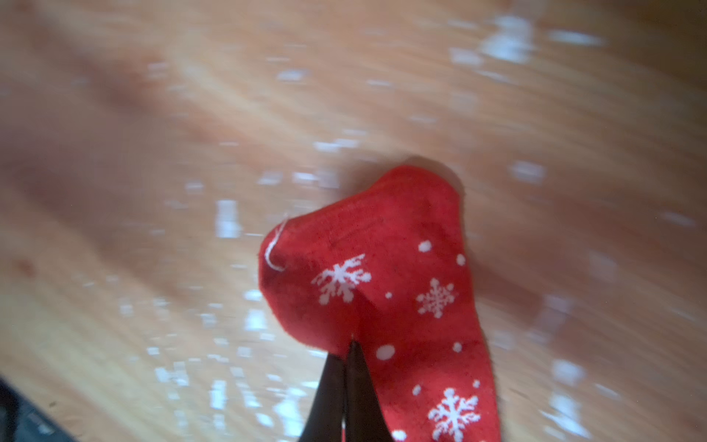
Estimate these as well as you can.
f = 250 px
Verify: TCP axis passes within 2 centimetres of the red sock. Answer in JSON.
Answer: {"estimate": false}
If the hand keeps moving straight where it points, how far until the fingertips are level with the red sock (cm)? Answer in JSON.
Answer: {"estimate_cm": 1.1}
